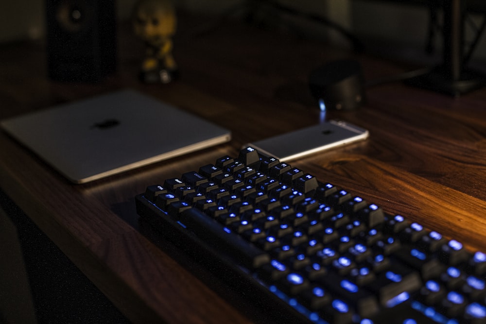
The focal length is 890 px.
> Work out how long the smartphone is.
155 millimetres
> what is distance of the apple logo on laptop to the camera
1201 millimetres
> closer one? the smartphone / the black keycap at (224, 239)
The black keycap
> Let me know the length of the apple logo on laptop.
41 millimetres
